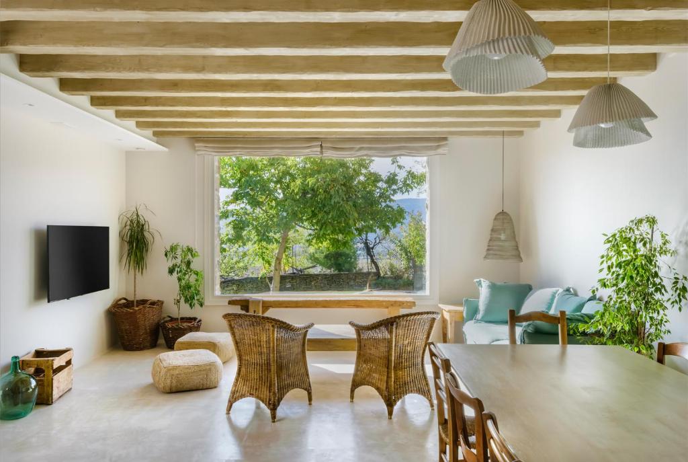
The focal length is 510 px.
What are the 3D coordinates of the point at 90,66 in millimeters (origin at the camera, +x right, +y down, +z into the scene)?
(-1770, -1144, 3588)

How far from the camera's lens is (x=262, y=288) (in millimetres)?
6559

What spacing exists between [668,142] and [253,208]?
4532 millimetres

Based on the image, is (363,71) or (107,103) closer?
(363,71)

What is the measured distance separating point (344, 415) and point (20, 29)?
3.32m

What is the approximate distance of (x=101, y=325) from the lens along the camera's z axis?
5770 millimetres

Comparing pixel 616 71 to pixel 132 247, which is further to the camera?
pixel 132 247

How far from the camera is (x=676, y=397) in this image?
76.7 inches

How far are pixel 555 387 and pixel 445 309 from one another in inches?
149

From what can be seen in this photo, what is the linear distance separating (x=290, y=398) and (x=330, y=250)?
2.56 meters

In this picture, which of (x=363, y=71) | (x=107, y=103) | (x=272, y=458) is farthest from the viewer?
(x=107, y=103)

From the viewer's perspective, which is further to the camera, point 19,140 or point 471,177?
point 471,177

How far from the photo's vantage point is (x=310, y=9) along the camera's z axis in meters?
2.67

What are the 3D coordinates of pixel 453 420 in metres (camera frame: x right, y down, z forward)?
(0.38, 0.65, 1.77)

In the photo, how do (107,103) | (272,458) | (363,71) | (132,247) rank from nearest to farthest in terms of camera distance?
(272,458), (363,71), (107,103), (132,247)

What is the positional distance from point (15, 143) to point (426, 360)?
4373mm

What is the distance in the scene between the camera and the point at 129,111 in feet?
16.2

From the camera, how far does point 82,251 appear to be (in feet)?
16.6

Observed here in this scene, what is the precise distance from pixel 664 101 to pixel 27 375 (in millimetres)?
4913

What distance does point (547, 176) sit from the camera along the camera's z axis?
555cm

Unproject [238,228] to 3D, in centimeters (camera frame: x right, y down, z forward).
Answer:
(-133, -3, 652)

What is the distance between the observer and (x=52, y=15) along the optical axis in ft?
8.67

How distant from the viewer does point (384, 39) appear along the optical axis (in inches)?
123
